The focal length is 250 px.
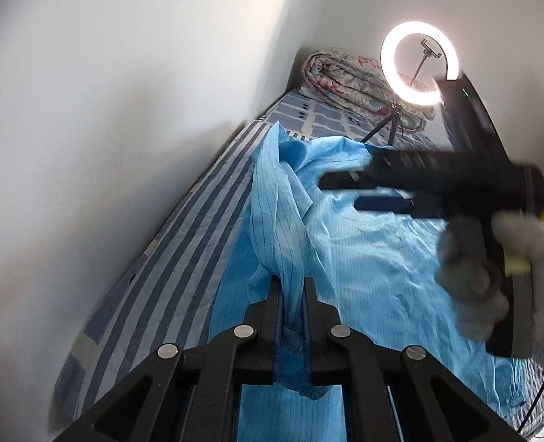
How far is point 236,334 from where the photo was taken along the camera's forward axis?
76mm

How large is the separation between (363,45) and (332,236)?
1.487m

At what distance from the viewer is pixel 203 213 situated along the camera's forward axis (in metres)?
0.352

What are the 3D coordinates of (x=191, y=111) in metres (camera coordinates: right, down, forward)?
(-0.125, -0.166, 0.333)

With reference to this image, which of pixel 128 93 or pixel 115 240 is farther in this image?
pixel 115 240

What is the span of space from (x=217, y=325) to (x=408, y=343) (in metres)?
0.241

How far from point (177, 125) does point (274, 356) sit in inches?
12.96

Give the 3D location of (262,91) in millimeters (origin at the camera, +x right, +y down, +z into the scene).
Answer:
(-36, -420, 721)

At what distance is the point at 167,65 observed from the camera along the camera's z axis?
0.719ft

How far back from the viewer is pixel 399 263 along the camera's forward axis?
35.6 cm

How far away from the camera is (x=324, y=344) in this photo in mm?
73

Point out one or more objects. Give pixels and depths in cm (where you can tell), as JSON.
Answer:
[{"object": "ring light", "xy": [421, 66]}, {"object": "blue coat", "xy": [372, 273], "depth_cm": 33.2}, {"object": "sleeve cuff", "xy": [295, 339]}, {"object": "bed", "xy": [178, 256], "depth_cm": 28.8}]

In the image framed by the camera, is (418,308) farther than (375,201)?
Yes

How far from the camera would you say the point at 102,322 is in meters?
0.199

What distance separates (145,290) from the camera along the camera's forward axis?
0.243m

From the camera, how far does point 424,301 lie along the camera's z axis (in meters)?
0.304

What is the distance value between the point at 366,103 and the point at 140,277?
1321mm

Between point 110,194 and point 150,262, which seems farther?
point 150,262
